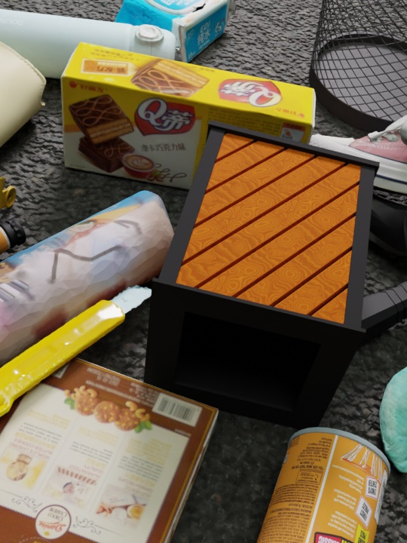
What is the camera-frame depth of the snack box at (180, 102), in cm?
67.0
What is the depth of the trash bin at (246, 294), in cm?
54.8
